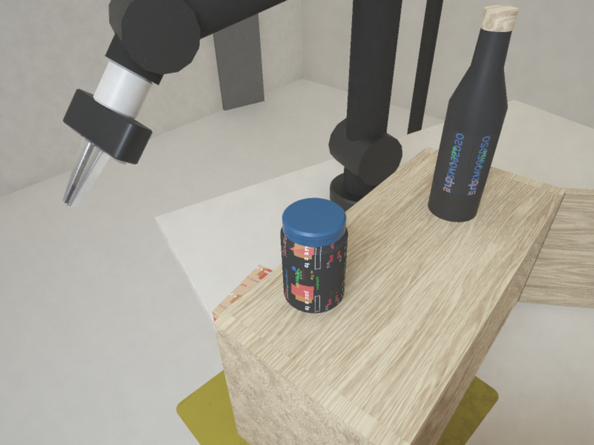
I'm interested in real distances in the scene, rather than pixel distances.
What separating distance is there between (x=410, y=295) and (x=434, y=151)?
312 mm

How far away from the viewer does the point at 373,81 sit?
74.2 centimetres

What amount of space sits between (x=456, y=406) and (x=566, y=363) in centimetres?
19.3

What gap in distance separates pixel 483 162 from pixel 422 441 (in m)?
0.335

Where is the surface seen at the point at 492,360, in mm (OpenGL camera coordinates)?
(281, -199, -610)

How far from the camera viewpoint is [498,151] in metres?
1.096

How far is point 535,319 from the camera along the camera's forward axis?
0.668 m

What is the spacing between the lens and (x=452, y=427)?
1.757 ft

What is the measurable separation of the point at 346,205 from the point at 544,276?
1.245 ft

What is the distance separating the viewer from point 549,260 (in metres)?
0.633

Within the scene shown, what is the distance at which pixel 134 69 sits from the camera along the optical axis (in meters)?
0.581

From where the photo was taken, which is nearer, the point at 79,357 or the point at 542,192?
the point at 542,192

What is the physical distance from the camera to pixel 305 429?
38.3 cm

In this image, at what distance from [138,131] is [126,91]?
0.060 meters

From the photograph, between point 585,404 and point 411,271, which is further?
point 585,404

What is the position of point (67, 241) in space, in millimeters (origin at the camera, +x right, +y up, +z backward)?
(-1207, -100, -2238)

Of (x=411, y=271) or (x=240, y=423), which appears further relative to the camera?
(x=240, y=423)

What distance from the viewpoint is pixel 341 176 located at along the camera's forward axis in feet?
3.116

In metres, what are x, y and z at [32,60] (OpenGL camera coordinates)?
(-1.505, 0.923, -2.416)

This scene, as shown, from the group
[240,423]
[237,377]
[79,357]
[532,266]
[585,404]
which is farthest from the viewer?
[79,357]

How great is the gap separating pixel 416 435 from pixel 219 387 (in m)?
0.339

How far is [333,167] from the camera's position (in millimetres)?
1053

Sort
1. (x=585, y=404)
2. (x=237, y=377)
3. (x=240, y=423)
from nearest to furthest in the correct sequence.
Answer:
(x=237, y=377) → (x=240, y=423) → (x=585, y=404)
